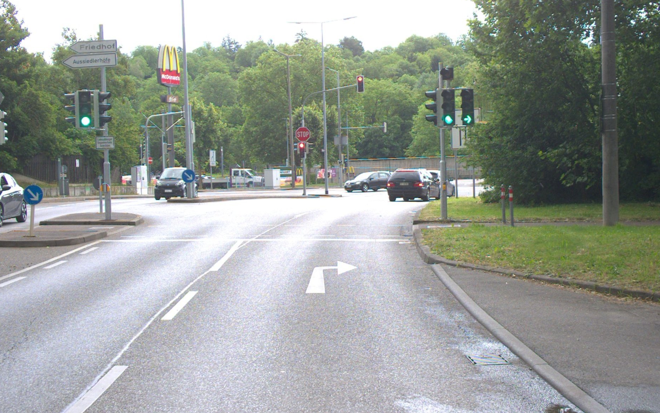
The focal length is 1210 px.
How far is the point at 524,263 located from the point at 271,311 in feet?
16.5

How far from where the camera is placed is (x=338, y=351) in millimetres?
10808

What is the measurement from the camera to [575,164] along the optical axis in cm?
4152

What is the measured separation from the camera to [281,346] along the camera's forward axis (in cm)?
1124

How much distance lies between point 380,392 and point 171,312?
5.16 m

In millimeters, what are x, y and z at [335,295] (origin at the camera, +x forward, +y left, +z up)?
(15406, -73, -1118)

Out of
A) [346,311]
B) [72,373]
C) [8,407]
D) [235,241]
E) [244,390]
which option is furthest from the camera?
[235,241]

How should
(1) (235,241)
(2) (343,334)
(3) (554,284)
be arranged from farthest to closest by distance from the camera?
(1) (235,241)
(3) (554,284)
(2) (343,334)

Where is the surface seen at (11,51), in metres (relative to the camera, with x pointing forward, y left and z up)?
(65.89, 17.28, 8.36)

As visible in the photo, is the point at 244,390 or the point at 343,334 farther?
the point at 343,334

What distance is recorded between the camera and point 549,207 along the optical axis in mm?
37109

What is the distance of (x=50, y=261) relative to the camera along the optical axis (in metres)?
21.2

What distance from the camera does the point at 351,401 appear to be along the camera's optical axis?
867 cm

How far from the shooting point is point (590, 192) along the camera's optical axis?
39951 millimetres

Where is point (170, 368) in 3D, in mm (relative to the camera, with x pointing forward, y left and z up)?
(10065, 1317, -1330)

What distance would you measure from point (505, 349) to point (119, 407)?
3963mm

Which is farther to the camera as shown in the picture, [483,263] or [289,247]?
[289,247]

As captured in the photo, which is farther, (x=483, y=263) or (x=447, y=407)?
(x=483, y=263)

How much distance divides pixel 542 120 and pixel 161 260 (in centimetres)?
2040

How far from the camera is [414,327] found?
1260 centimetres

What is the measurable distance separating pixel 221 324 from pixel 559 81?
91.2 feet

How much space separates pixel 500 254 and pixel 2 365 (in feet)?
33.7

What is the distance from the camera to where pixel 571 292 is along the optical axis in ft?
49.1
